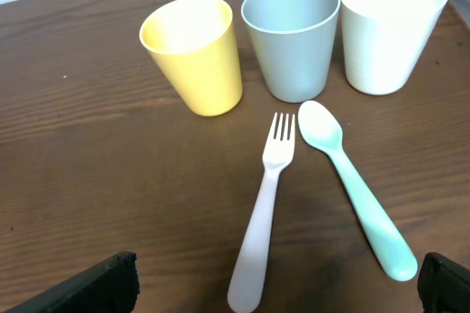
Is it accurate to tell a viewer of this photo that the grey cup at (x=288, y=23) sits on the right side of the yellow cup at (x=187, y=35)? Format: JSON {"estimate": "yes"}
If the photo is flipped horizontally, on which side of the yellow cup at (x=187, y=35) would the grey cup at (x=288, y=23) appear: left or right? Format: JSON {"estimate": "left"}
